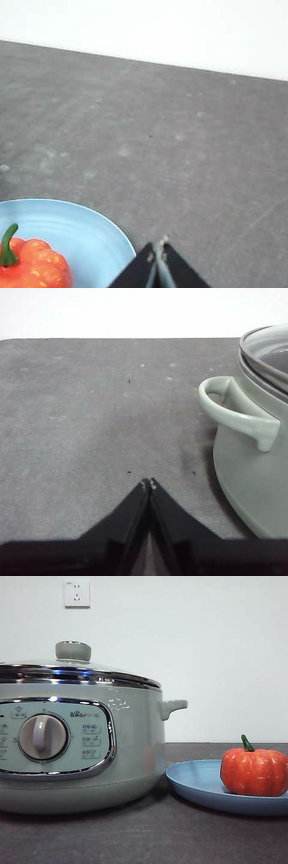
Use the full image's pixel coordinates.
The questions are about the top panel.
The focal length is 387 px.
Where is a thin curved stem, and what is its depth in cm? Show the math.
Pixel: (7, 244)
Endpoints: (7, 228), (7, 266)
Size in pixels = 266 - 228 = 38 px
Real size ≈ 2.6 cm
Distance = focal length × real size / size in pixels = 387 × 2.6 / 38 = 26.5 cm
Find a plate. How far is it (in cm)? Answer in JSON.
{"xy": [91, 240], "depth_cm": 36.4}
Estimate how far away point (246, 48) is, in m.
0.728
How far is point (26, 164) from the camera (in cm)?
47.0
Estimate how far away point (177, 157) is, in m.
0.502
